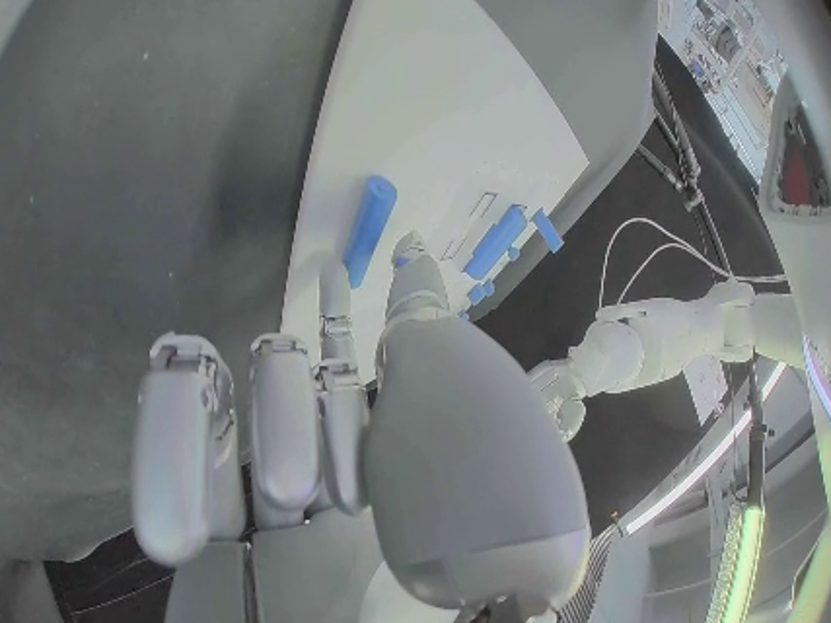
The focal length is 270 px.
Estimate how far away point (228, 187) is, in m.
0.073
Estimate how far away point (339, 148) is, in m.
0.084
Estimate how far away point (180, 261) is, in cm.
7.9
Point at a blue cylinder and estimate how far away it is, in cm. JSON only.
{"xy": [372, 230], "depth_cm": 10.9}
